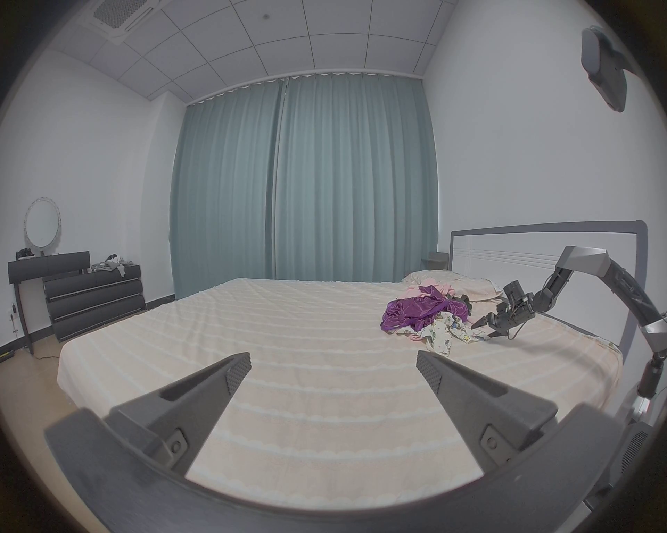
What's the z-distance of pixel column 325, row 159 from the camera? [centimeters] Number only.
168.3

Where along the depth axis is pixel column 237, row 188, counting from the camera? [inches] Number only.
69.0

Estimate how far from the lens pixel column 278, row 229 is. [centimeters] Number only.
178.4

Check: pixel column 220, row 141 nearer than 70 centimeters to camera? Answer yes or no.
No.

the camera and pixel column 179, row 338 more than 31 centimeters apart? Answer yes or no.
Yes.

